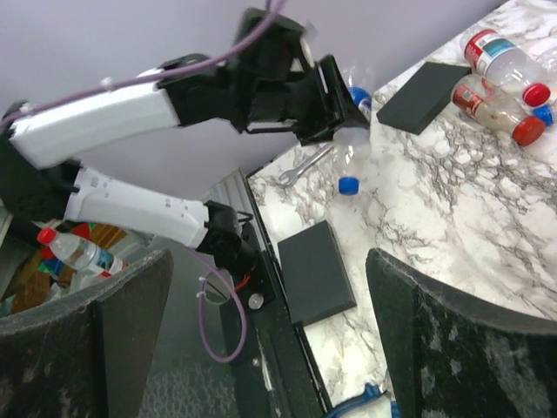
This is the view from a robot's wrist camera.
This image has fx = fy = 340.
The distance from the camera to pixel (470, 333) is 66 millimeters.
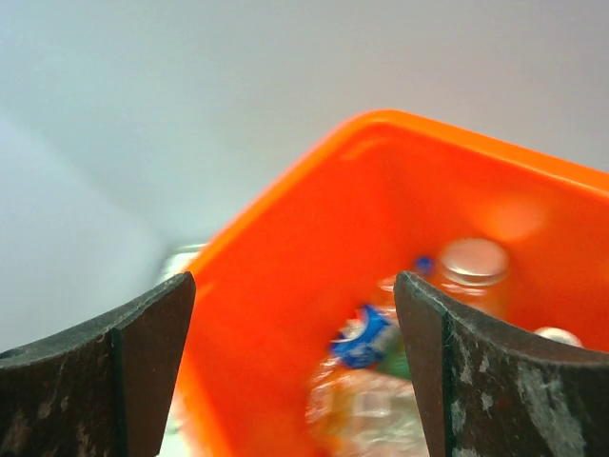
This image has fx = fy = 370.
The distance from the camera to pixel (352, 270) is 425 millimeters.
